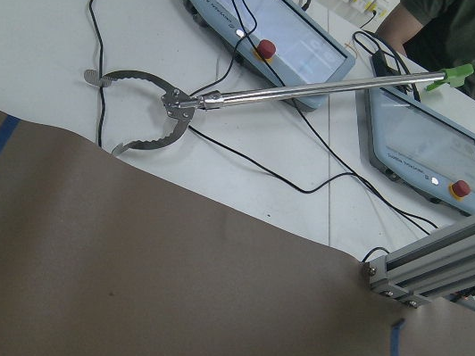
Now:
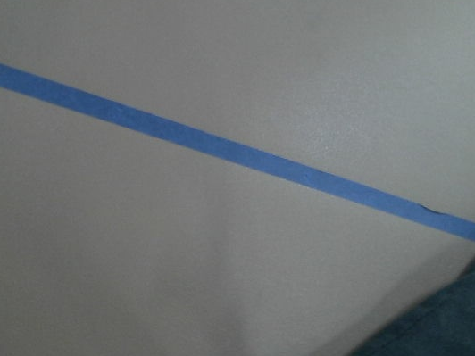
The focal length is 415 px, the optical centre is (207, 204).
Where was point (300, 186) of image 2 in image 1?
out of view
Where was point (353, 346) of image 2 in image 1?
out of view
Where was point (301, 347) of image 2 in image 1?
out of view
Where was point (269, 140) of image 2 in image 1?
out of view
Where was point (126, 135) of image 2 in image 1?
out of view
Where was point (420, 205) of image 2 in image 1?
out of view
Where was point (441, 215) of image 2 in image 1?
out of view
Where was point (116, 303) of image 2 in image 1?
out of view
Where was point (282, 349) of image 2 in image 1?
out of view
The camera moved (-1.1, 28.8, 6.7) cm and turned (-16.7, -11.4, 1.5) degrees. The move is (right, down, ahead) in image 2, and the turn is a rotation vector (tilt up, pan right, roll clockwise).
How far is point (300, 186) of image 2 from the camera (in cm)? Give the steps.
Match in image 1: out of view, so can't triangulate
Estimated depth ≈ 19.8 cm
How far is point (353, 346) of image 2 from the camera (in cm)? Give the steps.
Match in image 1: out of view, so can't triangulate
Estimated depth ≈ 18.7 cm
